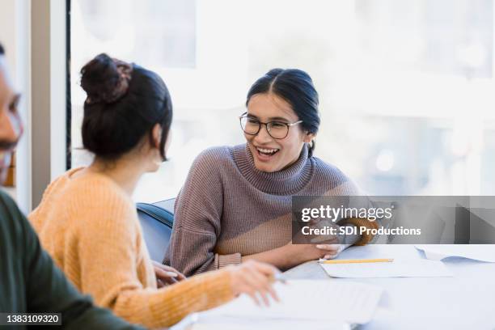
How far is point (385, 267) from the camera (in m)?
2.533
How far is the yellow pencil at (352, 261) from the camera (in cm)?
259.8
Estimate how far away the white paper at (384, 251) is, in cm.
271.9
